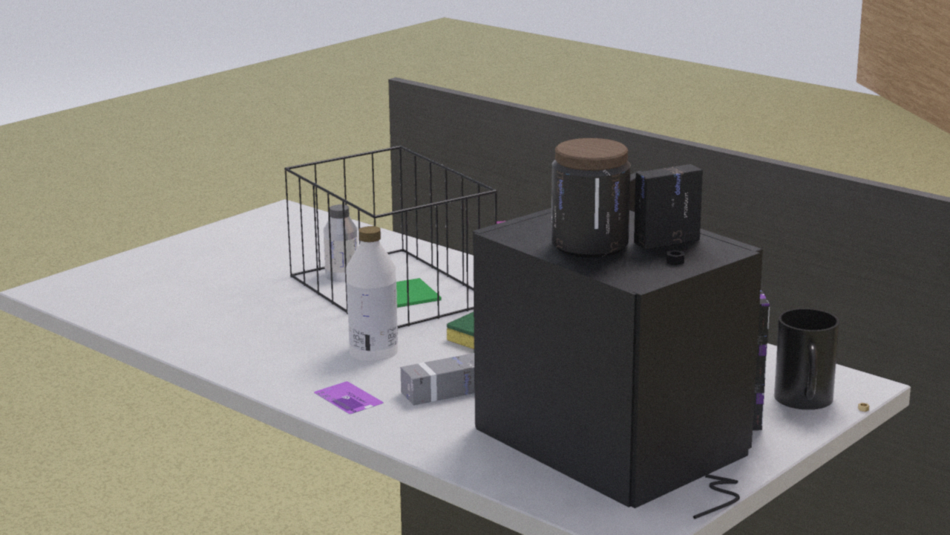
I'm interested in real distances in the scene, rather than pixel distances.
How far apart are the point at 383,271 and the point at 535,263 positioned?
0.38 m

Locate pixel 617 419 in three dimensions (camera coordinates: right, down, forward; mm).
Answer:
(159, 169, 1827)

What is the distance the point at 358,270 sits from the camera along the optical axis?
2.19 metres

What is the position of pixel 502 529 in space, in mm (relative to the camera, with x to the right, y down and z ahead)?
(54, 507, 3169)

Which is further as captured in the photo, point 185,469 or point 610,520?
point 185,469

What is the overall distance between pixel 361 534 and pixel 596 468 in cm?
170.1

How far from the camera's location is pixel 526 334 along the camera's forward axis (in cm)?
191.5

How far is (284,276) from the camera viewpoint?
2.54 m

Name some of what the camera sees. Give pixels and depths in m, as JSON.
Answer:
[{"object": "mug", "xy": [806, 358], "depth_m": 2.055}]

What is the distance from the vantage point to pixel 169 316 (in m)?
2.39

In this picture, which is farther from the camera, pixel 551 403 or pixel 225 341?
pixel 225 341

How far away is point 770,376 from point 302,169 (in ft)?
12.96

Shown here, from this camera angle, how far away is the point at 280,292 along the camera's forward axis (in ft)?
8.13

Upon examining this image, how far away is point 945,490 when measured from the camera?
8.131ft

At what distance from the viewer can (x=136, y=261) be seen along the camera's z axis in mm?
2609

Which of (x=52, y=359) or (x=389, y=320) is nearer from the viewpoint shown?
(x=389, y=320)

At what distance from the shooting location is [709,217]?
2.63 metres

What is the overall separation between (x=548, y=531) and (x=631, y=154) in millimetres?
1022
